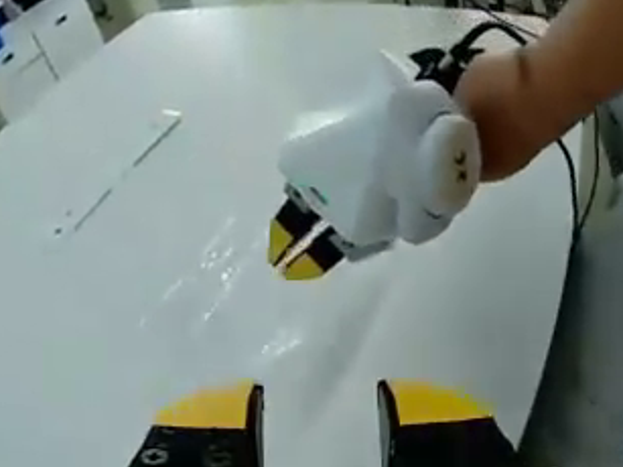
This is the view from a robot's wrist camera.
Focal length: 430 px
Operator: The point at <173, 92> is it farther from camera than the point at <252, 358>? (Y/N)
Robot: Y
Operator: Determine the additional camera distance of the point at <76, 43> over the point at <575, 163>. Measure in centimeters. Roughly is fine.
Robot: 164 cm
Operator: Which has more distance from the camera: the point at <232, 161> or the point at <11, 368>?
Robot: the point at <232, 161>
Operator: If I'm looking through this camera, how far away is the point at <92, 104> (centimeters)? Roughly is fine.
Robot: 78 cm
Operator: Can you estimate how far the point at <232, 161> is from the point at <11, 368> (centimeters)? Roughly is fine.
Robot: 39 cm
